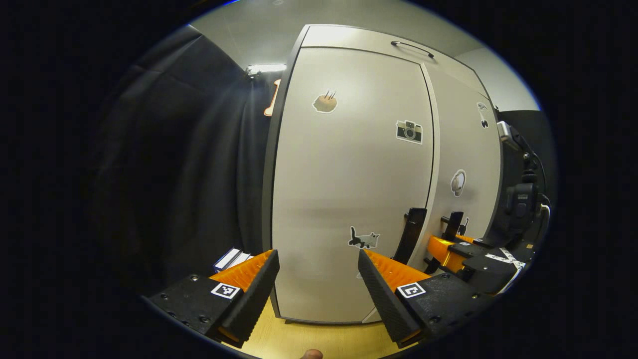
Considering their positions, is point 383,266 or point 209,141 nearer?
point 383,266

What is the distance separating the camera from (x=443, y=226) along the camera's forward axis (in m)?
0.219

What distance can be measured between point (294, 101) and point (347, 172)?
0.150 meters

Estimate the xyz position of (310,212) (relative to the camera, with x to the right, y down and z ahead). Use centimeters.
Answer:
(-1.3, 5.2, 23.5)

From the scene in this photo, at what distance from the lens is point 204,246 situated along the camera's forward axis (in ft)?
2.002

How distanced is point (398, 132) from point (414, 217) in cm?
14.7

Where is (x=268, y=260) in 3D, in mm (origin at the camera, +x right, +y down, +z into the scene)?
(-45, 79, 120)

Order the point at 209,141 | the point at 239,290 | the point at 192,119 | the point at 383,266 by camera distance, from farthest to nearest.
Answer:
the point at 209,141, the point at 192,119, the point at 383,266, the point at 239,290

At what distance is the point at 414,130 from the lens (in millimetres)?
215

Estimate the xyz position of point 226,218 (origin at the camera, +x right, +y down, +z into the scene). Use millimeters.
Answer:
(-532, 238, 778)

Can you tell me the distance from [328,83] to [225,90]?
778mm

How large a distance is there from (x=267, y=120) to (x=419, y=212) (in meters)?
0.896

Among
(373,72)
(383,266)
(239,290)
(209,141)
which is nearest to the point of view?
(239,290)

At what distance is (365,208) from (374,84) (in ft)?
0.777

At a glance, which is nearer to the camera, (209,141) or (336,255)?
(336,255)

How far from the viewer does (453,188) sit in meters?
0.202

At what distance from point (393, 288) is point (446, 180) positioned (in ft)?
0.797

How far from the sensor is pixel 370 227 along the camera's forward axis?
231 millimetres

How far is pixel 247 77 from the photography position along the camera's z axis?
2.499 feet

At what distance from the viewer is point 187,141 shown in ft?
1.654

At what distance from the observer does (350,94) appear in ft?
0.712

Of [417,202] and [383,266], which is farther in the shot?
[417,202]

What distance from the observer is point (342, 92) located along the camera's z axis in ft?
0.713
